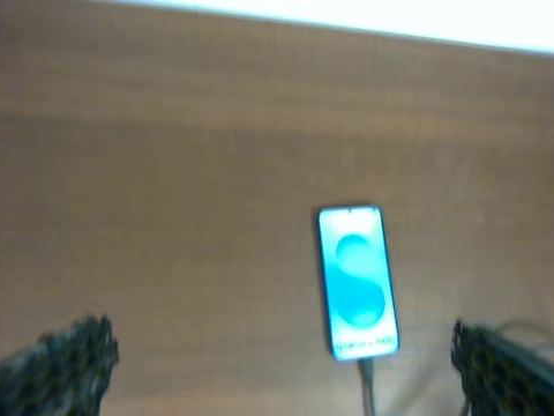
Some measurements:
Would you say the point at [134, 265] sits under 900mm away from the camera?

yes

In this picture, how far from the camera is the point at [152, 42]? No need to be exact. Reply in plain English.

437mm or so.

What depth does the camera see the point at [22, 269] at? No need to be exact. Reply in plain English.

Close to 365mm.

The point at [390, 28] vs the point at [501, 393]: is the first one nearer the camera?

no

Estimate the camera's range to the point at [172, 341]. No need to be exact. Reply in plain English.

Roughly 371mm from the viewpoint.

